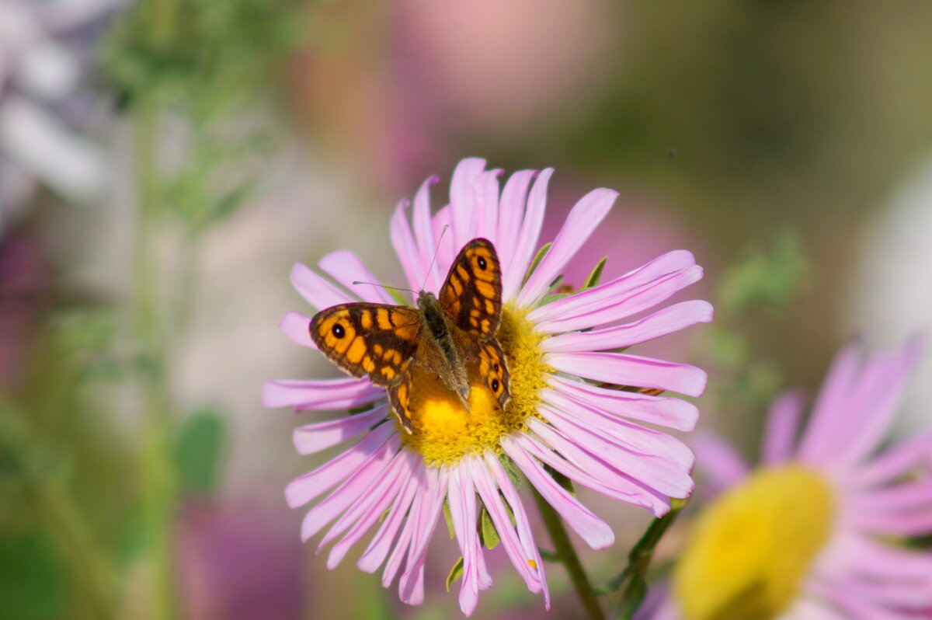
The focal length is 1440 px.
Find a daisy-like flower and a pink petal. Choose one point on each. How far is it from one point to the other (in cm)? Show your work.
Daisy-like flower: pixel (536, 412), depth ≈ 19.6 cm
Pink petal: pixel (610, 302), depth ≈ 18.8 cm
Gap across the image ≈ 1.8 cm
Depth gap = 19.6 - 18.8 = 0.8 cm
Distance = √(gap across the image² + depth gap²) = √(1.8² + 0.8²) = 2.0 cm
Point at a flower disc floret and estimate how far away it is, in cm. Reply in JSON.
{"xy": [484, 409], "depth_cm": 19.7}
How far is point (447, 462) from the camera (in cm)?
19.7
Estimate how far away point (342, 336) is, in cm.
18.7
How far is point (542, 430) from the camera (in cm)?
19.3
